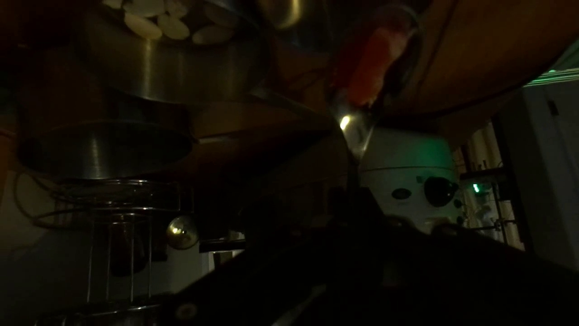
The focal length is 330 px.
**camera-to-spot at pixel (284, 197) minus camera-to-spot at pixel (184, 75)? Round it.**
14cm

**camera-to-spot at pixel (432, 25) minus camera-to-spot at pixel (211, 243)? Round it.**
-31cm

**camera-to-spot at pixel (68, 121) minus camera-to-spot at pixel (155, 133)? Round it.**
-6cm

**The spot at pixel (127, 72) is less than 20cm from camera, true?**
yes

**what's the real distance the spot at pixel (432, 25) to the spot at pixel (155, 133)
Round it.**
17cm

